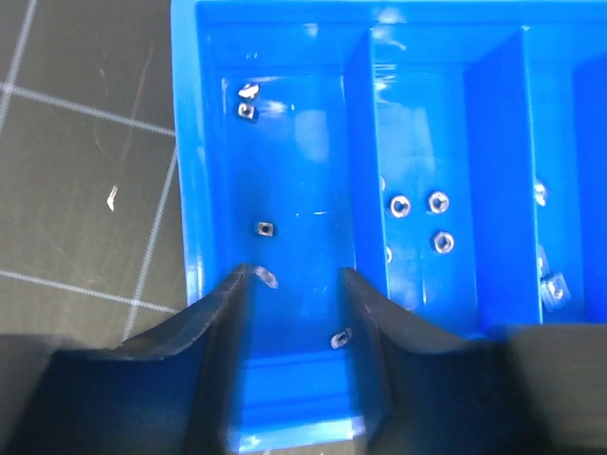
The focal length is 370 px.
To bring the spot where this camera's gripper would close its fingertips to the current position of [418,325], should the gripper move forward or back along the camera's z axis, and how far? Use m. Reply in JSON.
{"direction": "back", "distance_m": 0.064}

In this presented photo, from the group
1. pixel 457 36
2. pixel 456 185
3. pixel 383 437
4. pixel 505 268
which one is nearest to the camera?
pixel 383 437

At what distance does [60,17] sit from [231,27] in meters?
0.130

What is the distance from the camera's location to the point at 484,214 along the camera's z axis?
238 millimetres

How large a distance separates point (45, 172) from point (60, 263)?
56mm

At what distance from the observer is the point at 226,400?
0.098 meters

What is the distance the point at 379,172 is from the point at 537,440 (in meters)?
0.162

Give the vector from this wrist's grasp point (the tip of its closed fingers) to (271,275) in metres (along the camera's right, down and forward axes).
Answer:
(-0.017, 0.011, 0.087)

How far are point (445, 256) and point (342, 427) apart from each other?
5.41 inches

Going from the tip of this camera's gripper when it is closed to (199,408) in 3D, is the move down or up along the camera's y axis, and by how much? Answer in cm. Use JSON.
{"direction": "down", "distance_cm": 1.7}

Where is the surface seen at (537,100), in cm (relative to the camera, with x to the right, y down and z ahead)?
(16.0, -8.9, 25.4)

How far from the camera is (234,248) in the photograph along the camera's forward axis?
0.234 metres

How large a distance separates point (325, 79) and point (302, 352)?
17.5 cm

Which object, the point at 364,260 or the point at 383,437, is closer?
the point at 383,437

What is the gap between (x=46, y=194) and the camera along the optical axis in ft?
0.738

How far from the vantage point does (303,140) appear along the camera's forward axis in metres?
0.238

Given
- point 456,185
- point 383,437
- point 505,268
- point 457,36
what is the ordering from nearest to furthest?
point 383,437, point 457,36, point 505,268, point 456,185

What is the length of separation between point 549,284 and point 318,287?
161mm

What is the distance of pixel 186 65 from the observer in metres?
0.152

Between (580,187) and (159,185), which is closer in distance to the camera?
(159,185)

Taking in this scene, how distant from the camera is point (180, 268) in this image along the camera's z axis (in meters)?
0.234

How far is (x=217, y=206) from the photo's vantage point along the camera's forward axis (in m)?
0.190

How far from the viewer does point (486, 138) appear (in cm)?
23.1

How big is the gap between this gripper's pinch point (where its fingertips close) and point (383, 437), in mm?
78

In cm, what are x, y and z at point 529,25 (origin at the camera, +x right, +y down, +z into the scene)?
(11.7, -10.6, 19.1)

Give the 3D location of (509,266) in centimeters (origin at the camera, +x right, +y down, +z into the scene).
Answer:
(12.1, 2.2, 21.7)

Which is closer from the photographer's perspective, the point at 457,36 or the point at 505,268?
the point at 457,36
